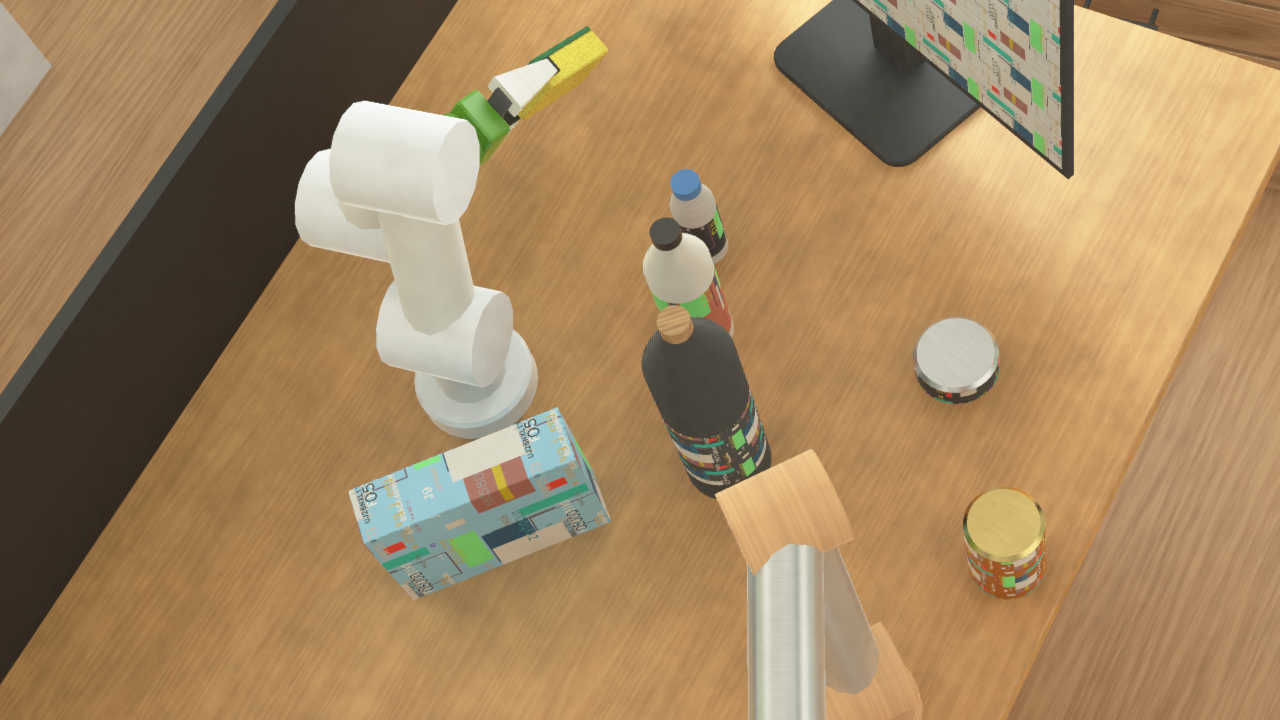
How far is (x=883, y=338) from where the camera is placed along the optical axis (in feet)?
6.613

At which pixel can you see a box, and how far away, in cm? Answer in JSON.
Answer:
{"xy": [480, 505], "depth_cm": 185.9}

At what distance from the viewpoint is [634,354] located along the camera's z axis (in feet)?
6.772

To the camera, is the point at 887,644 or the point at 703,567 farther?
the point at 703,567

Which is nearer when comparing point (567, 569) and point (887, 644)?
point (887, 644)

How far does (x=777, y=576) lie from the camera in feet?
5.188

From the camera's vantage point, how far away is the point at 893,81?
2139mm

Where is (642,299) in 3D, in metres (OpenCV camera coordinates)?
(0.003, -0.065, 2.092)

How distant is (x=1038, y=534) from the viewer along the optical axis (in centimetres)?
177.6

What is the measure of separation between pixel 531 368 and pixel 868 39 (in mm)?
531

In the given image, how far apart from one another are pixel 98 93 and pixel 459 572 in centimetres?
175.0

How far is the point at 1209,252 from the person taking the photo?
6.517ft

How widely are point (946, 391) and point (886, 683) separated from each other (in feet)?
1.130

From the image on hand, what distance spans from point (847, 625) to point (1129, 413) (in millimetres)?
432

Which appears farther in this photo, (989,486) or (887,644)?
(989,486)

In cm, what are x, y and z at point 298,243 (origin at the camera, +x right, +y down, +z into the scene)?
(-38.5, -13.1, 221.1)

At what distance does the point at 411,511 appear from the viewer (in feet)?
6.080

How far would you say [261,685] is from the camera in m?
1.981
